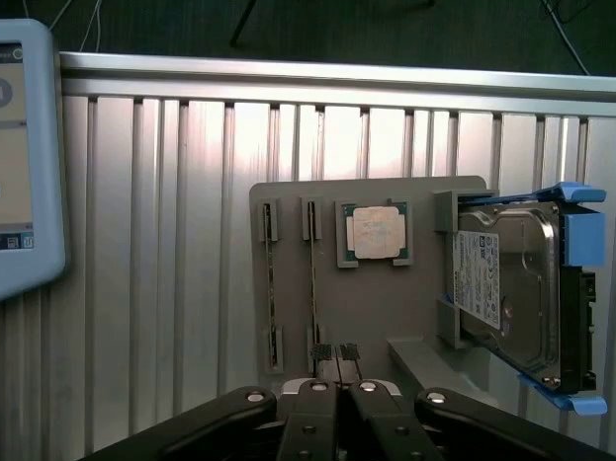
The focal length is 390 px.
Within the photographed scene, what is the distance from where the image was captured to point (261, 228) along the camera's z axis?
318 mm

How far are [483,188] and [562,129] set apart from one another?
96 mm

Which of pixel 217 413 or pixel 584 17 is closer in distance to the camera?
pixel 217 413

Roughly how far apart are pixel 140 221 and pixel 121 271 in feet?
0.158

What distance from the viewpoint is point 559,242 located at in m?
0.196

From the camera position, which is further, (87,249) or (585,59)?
(585,59)

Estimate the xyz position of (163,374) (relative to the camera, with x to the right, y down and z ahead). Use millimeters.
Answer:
(-130, 130, 346)

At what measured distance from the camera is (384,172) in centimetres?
34.7

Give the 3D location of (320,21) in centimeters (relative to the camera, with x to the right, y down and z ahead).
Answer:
(3.8, -62.4, 115.7)

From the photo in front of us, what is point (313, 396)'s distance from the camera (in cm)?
10.1

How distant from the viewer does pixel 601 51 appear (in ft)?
3.922

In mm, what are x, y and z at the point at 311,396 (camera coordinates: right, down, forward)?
(1, 43, 101)

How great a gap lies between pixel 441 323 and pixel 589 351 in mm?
141

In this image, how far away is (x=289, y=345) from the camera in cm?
33.9

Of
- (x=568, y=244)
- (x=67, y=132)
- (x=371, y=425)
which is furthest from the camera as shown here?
(x=67, y=132)

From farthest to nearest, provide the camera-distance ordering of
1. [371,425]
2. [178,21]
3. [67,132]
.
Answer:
[178,21] → [67,132] → [371,425]

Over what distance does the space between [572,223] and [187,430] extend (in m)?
0.195

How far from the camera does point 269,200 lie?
0.316 m

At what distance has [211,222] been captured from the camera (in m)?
0.344

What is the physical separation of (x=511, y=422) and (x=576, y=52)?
4.841 feet

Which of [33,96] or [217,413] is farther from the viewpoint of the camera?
[33,96]

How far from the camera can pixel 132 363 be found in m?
0.345

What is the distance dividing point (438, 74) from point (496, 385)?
288 millimetres
